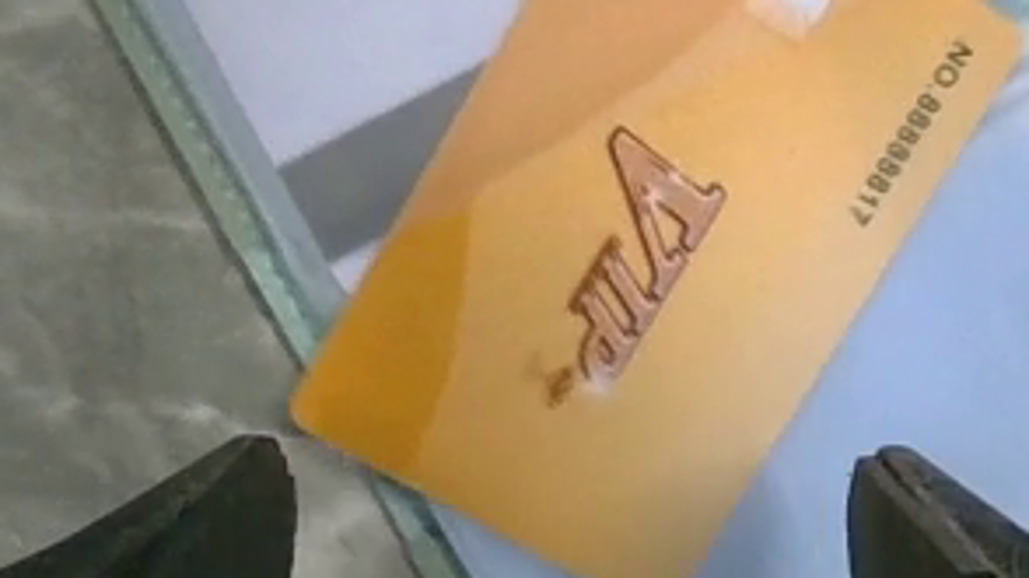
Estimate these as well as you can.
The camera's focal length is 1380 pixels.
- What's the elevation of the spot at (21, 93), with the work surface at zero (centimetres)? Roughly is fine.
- 0 cm
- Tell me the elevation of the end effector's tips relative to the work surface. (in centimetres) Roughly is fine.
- 3 cm
